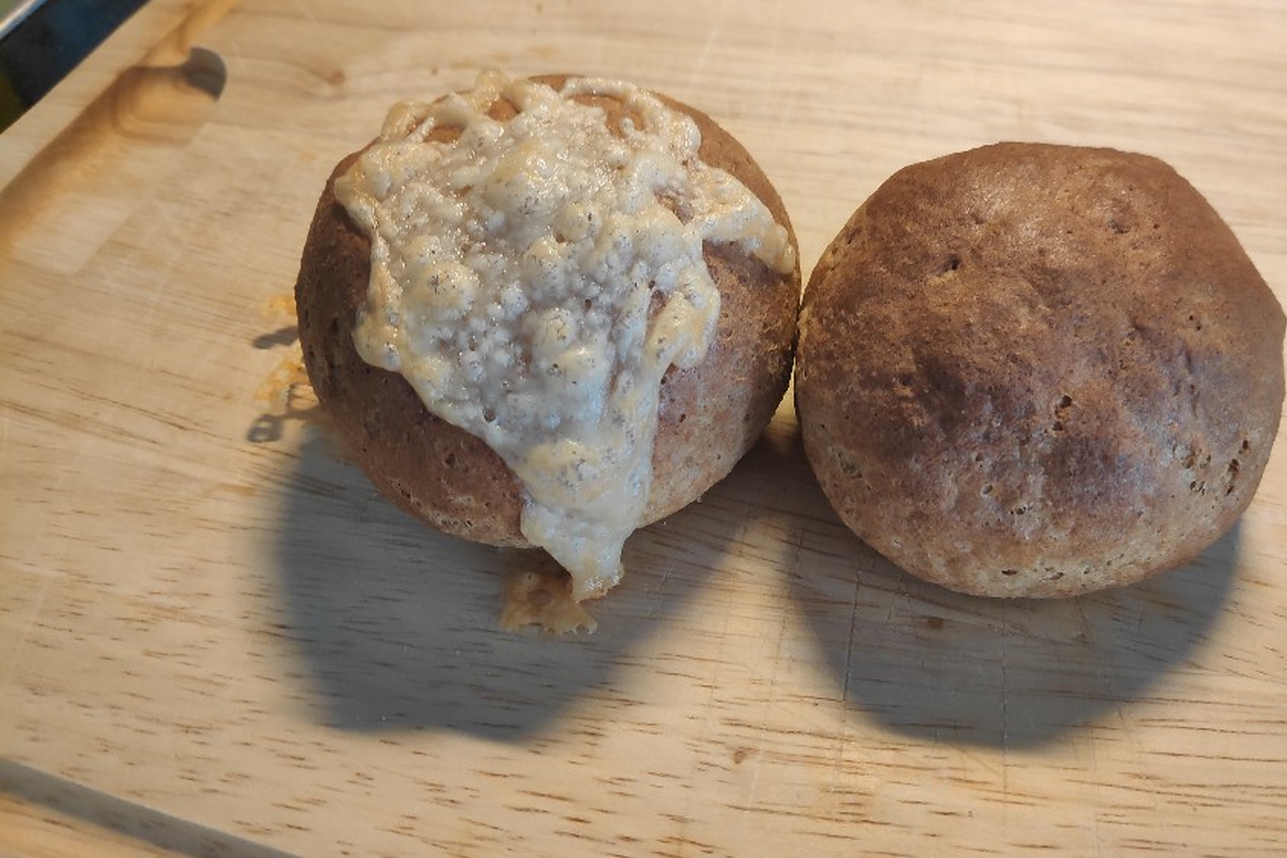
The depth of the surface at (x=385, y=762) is 11.6 inches.
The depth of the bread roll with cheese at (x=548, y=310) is 11.0 inches.
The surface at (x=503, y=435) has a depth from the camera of 11.1 inches.
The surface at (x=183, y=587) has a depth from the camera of 12.5 inches.
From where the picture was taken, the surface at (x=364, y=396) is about 11.4 inches away.
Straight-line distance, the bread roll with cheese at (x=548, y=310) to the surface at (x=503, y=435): 1.0 inches.
